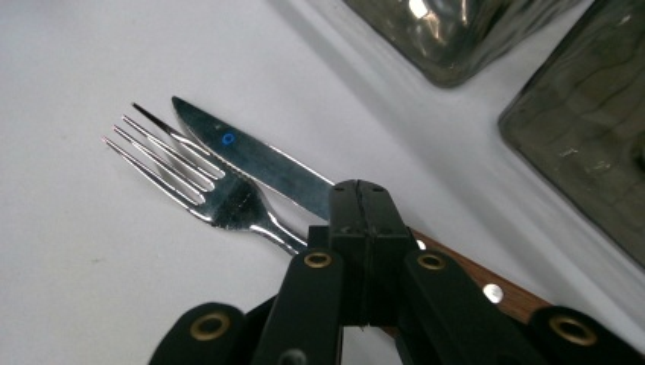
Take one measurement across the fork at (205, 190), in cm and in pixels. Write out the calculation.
Actual size ≈ 2.3 cm
Edge pixels: (191, 212), (224, 164)
Size in pixels = sqrt((224 - 191)^2 + (212 - 164)^2) = 58 px
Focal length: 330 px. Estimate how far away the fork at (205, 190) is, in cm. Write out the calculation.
Depth = focal length * actual size / size in pixels = 330 * 2.3 / 58 = 13.1 cm
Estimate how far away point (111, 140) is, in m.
0.14
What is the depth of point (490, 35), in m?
0.12
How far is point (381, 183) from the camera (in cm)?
12.8
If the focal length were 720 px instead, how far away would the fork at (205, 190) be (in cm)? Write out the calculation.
Depth = focal length * actual size / size in pixels = 720 * 2.3 / 58 = 28.6 cm
